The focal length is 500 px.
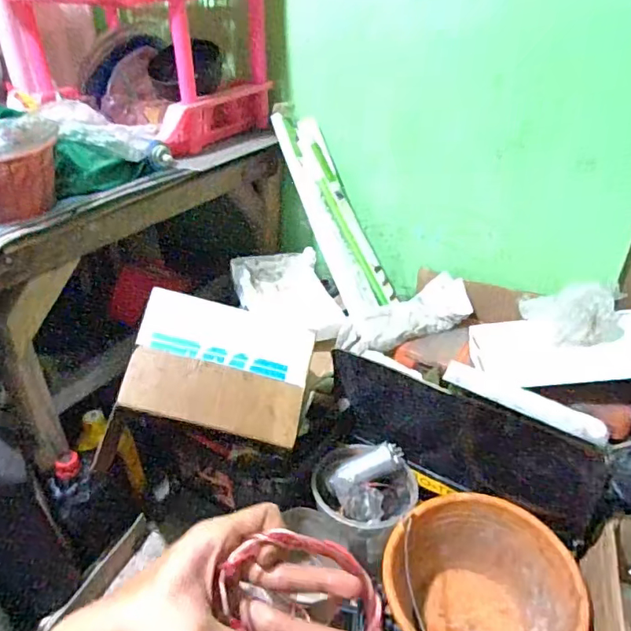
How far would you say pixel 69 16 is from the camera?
1048mm

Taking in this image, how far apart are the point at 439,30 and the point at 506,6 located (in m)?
0.110

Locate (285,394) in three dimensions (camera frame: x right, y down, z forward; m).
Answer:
(-0.047, 0.120, 0.761)

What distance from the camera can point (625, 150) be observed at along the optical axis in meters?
0.854

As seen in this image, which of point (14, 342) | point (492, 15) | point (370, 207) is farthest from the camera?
point (370, 207)

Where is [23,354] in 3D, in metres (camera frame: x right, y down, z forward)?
(-0.439, 0.058, 0.724)

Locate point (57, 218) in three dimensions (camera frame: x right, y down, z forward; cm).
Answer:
(-37.4, -14.1, 70.5)

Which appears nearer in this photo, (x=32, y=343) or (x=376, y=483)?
(x=32, y=343)

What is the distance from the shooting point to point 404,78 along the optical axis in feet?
3.218

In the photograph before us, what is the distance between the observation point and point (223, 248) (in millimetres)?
1113

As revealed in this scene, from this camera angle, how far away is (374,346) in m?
0.982

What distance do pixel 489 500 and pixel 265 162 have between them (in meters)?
0.771

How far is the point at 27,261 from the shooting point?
0.678m

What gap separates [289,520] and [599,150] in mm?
800

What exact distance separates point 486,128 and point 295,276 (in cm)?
46.7

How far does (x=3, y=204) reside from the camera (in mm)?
641

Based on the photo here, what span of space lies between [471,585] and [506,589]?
52 mm

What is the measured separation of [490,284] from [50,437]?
34.16 inches

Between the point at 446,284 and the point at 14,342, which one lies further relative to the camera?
the point at 446,284

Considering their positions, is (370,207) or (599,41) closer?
(599,41)

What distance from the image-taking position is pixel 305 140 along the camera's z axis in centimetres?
102.1

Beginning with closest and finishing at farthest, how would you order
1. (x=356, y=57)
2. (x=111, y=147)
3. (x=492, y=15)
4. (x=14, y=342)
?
1. (x=14, y=342)
2. (x=111, y=147)
3. (x=492, y=15)
4. (x=356, y=57)

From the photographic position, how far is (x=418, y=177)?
1053 millimetres
